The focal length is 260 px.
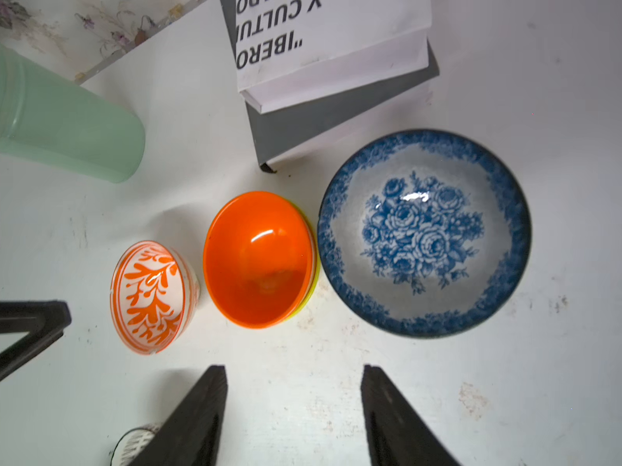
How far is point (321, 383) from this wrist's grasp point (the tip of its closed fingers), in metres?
0.19

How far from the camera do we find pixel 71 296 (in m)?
0.39

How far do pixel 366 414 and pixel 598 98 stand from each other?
0.28 meters

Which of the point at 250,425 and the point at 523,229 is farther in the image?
the point at 250,425

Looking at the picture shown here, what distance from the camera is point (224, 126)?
32.2cm

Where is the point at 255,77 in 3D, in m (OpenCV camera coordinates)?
(-0.049, -0.124, 0.220)

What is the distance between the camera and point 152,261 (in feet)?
0.98

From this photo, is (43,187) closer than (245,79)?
No

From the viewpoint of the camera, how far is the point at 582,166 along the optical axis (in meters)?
0.22

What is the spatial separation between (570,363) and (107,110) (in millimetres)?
529

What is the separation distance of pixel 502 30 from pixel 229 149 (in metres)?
0.29

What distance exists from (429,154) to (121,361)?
0.44 meters

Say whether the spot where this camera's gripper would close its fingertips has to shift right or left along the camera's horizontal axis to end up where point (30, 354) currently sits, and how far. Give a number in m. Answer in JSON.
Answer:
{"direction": "left", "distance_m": 0.154}

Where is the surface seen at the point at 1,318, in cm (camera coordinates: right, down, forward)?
(-17.5, 4.5, 13.2)

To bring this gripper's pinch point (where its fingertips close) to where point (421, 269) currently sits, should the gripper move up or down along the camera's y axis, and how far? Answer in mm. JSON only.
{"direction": "up", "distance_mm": 25}

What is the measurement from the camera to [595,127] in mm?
220

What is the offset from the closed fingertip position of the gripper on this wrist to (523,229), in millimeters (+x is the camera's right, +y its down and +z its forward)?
(117, -52, 50)

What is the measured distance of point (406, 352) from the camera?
24.6 centimetres

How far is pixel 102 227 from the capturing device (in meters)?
0.38

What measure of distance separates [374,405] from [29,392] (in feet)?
2.04

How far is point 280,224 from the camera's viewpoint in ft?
0.86

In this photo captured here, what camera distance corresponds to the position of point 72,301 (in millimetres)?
385

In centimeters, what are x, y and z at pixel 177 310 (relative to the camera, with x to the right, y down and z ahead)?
(-16.1, 8.7, 30.0)

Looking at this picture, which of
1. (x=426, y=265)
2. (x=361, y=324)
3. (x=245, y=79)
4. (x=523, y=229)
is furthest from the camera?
(x=361, y=324)

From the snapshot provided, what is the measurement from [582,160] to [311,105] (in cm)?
21.8

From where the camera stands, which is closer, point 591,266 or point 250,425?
point 591,266

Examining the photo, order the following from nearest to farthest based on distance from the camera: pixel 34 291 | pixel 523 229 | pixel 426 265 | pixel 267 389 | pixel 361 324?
pixel 523 229 → pixel 426 265 → pixel 361 324 → pixel 267 389 → pixel 34 291
